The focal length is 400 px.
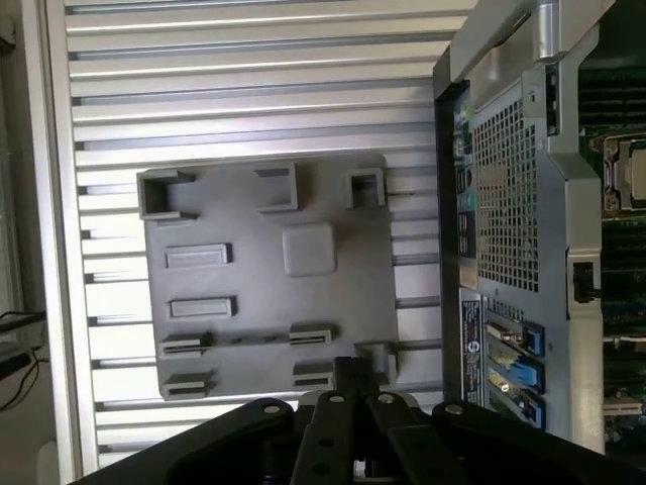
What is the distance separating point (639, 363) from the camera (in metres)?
0.343

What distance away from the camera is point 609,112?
33.5cm

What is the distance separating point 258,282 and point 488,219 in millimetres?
195

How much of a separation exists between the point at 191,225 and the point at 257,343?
11.9cm

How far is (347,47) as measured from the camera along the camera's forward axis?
356mm

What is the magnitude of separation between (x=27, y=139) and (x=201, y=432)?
1.441 m

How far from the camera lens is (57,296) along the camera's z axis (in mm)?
360

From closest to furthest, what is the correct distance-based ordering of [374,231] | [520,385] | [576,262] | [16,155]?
[576,262]
[520,385]
[374,231]
[16,155]

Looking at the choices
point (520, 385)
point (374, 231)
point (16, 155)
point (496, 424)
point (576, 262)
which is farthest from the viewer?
point (16, 155)

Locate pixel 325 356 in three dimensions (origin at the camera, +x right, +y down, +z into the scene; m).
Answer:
(0.003, 0.097, 0.355)

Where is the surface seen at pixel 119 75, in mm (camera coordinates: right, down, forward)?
(-185, -157, 359)

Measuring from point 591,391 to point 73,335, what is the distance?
40.8 centimetres

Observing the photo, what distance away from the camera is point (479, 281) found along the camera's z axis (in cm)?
29.8

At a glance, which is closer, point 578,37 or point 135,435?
point 578,37

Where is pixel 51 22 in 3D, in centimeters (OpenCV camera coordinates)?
(-24.4, -20.3, 35.6)

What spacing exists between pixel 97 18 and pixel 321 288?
0.317 meters

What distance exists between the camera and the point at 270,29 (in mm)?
357

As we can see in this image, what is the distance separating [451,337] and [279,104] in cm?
25.8

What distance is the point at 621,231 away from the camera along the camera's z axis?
337 mm

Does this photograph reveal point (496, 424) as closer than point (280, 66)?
Yes

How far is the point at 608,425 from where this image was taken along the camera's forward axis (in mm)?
342

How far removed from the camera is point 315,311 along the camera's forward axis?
355mm

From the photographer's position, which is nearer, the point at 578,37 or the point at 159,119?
the point at 578,37
